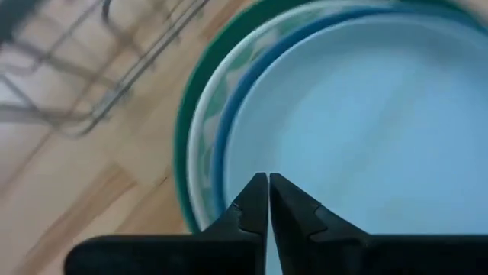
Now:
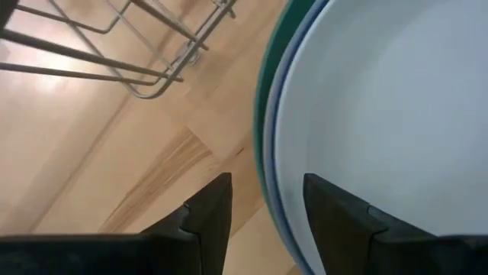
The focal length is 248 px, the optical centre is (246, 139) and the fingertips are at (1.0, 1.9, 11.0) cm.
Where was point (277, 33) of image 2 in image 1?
[194, 77]
